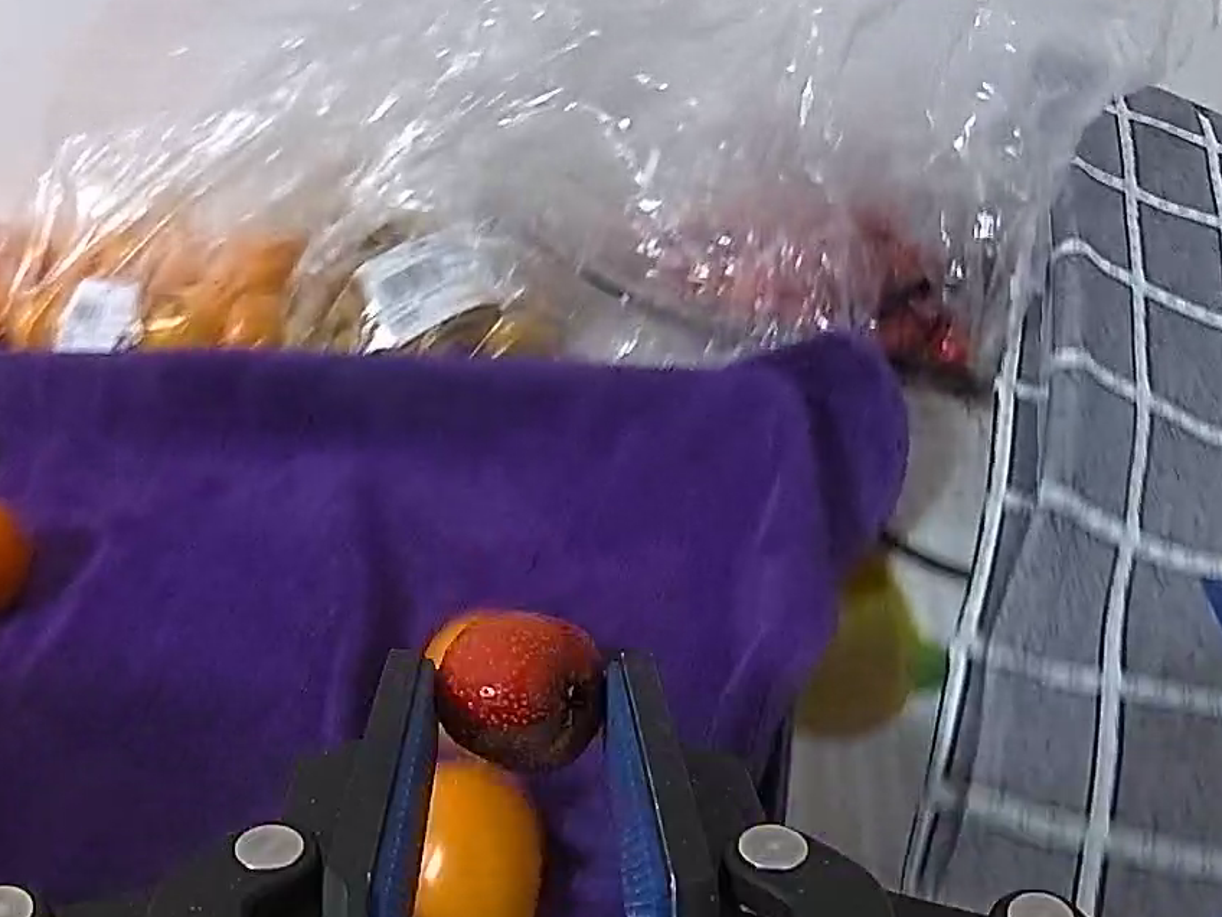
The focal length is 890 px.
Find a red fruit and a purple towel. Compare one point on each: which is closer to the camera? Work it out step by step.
Red fruit: pixel (515, 678), depth ≈ 11.3 cm
Purple towel: pixel (242, 528), depth ≈ 27.8 cm
Comparison: 11.3 < 27.8
Closer to the camera: red fruit
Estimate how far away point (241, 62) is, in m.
0.358
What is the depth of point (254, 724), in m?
0.219
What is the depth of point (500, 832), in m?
0.162
